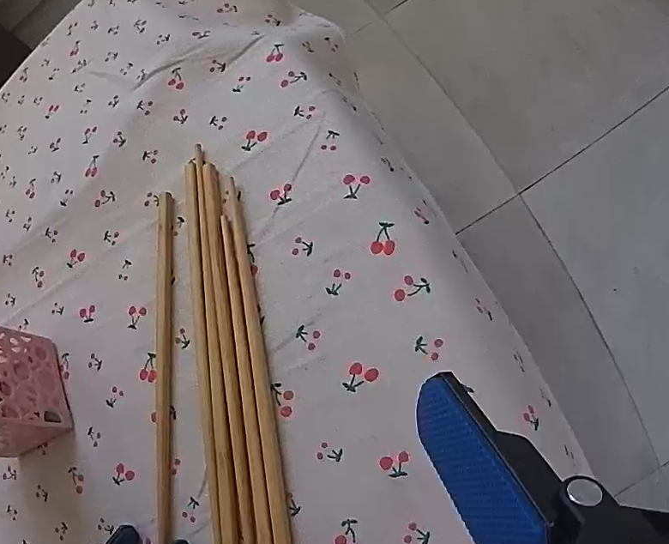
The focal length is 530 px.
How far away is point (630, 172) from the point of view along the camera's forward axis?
46.2cm

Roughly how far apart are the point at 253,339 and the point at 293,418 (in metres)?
0.046

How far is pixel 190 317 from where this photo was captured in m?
0.291

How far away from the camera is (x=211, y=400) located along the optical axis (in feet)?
0.874

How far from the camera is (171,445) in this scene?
27.1cm

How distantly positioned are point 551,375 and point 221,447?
1.056ft

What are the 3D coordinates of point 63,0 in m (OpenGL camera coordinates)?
(-0.572, 0.606, -0.945)

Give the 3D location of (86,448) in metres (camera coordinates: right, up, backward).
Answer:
(-0.148, -0.113, -0.289)

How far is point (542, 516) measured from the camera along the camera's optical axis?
0.074m

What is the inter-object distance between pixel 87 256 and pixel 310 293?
169 mm

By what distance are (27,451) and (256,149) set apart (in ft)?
0.839

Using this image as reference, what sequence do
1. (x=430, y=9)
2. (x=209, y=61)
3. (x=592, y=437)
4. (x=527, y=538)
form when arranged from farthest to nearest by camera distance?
1. (x=430, y=9)
2. (x=592, y=437)
3. (x=209, y=61)
4. (x=527, y=538)

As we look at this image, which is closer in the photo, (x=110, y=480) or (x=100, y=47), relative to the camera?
(x=110, y=480)

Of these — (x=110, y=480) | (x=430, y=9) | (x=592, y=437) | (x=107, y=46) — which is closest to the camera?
(x=110, y=480)

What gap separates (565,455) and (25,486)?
33.1cm

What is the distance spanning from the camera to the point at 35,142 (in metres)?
0.385

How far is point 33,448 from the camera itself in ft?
0.989

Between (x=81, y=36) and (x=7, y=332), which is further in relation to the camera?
(x=81, y=36)

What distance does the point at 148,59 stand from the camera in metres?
0.353

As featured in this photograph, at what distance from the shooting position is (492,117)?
1.751ft

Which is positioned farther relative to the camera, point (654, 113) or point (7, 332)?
point (654, 113)

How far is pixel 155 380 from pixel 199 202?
10.8 centimetres

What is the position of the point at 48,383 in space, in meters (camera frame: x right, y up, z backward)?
(-0.179, -0.075, -0.298)
